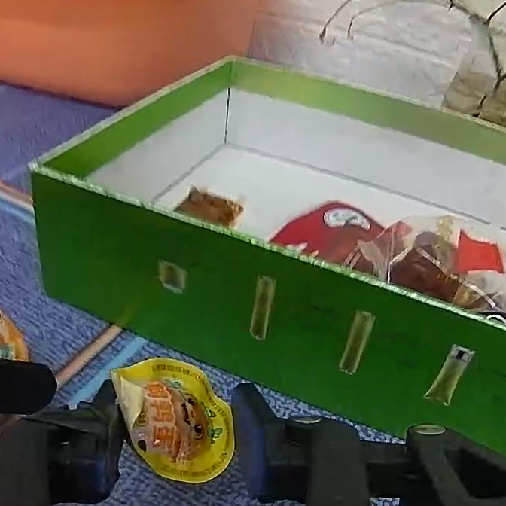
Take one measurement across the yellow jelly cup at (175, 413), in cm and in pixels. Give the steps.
True span ≈ 3.3 cm
Endpoints: (160, 358), (196, 484)
Span in pixels = √((196 - 160)² + (484 - 358)²) = 131 px
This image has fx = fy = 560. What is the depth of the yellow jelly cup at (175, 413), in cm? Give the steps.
Distance = focal length × true span / span in pixels = 560 × 3.3 / 131 = 14.1 cm
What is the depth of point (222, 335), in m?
0.221
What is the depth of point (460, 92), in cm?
41.5
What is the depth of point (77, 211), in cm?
22.5
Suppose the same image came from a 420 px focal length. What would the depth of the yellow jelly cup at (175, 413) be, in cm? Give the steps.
Distance = focal length × true span / span in pixels = 420 × 3.3 / 131 = 10.6 cm
